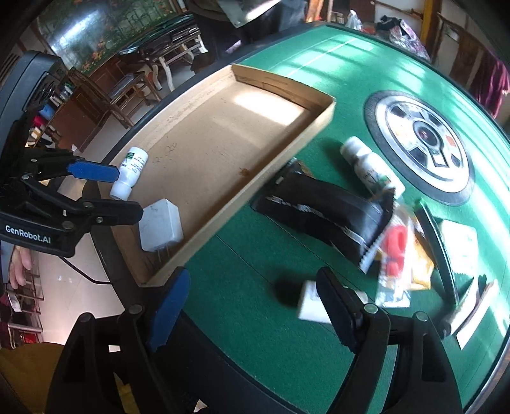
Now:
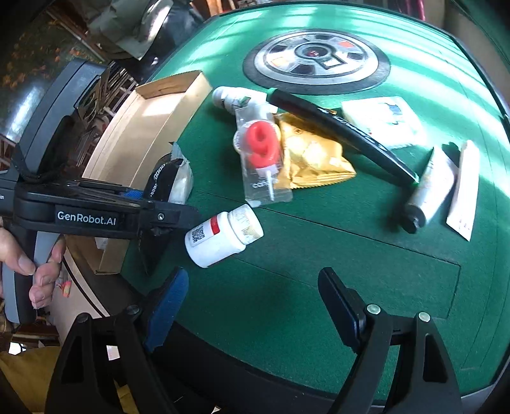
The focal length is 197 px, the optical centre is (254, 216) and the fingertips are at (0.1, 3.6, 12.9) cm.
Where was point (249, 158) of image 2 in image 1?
[389, 264]
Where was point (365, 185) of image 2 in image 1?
[428, 295]
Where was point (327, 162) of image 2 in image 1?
[422, 278]
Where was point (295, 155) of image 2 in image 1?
[409, 267]
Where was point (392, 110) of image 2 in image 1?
[468, 242]
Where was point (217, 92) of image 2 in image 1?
[353, 145]
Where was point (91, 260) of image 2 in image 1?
[134, 264]
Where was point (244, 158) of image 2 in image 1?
[384, 262]
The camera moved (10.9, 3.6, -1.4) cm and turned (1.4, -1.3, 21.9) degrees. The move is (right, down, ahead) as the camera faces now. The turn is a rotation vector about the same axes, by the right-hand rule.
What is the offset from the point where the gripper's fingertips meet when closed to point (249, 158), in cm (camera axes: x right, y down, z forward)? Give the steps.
Match in image 1: (389, 264)
Lens distortion: too large to triangulate
Estimated depth ~ 13.0 cm
Right of the camera ~ -0.3 cm
Down from the camera ~ -4.0 cm
From the fingertips = (right, down, depth) - fingertips = (-0.3, -4.0, 13.0) - (0.1, 3.6, 12.9) = (-0.4, -7.6, 0.1) cm
If I closed now, would that point be between the fingertips? no
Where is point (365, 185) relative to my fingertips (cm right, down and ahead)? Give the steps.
Match in image 1: (428, 295)
Lens distortion: too large to triangulate
Estimated depth ~ 13.6 cm
Right of the camera ~ 8.7 cm
Down from the camera ~ -2.5 cm
From the fingertips = (right, down, depth) - fingertips = (8.7, -2.5, 13.6) - (0.1, 3.6, 12.9) = (8.6, -6.1, 0.7) cm
If I closed now, would that point be between the fingertips? no
